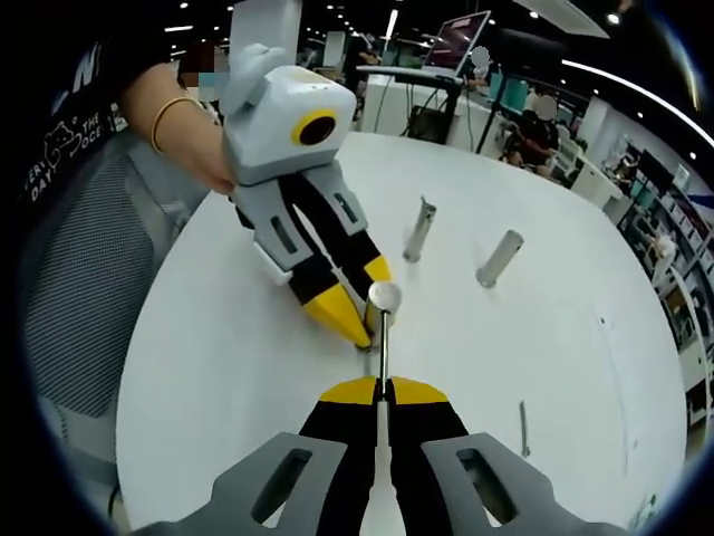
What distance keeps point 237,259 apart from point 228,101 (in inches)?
6.31

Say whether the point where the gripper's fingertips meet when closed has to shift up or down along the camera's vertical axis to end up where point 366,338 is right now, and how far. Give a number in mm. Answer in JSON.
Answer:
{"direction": "up", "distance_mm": 19}

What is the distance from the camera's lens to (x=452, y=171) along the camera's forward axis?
40.3 centimetres

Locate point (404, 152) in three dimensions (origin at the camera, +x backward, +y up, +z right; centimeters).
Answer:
(-42.3, 23.8, 6.4)

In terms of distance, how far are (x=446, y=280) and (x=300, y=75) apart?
8.36 inches

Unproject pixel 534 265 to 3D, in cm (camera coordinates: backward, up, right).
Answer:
(-26.7, 1.0, 22.2)

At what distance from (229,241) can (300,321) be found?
129 millimetres

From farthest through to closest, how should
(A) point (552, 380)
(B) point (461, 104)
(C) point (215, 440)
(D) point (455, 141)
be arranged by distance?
(D) point (455, 141)
(B) point (461, 104)
(A) point (552, 380)
(C) point (215, 440)

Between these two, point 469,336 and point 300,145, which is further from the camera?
point 469,336

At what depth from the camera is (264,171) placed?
4.71 inches

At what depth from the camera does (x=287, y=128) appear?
0.097 m

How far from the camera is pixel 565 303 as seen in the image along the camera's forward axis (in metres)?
0.232

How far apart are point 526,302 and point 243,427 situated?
0.292 meters

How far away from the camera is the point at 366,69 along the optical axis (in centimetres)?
39.4

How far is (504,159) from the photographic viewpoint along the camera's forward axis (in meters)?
1.862

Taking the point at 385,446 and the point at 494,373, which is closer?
the point at 385,446

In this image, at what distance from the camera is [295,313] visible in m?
0.184

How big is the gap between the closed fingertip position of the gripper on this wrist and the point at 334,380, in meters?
0.045

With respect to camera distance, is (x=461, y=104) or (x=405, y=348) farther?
(x=461, y=104)

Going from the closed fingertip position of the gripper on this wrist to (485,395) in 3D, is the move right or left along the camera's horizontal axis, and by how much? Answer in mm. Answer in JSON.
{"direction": "right", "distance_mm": 88}

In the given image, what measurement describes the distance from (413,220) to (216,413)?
0.926 ft

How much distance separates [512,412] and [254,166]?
10.09 inches

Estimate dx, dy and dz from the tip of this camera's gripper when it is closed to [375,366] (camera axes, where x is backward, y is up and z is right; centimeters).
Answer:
(-4.0, -0.8, -0.2)

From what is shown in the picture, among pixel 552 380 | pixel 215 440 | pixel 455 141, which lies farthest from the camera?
pixel 455 141

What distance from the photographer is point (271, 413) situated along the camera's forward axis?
0.131 meters

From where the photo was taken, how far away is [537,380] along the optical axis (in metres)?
0.166

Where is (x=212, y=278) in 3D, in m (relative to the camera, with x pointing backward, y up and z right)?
(-0.190, -0.006, -0.154)
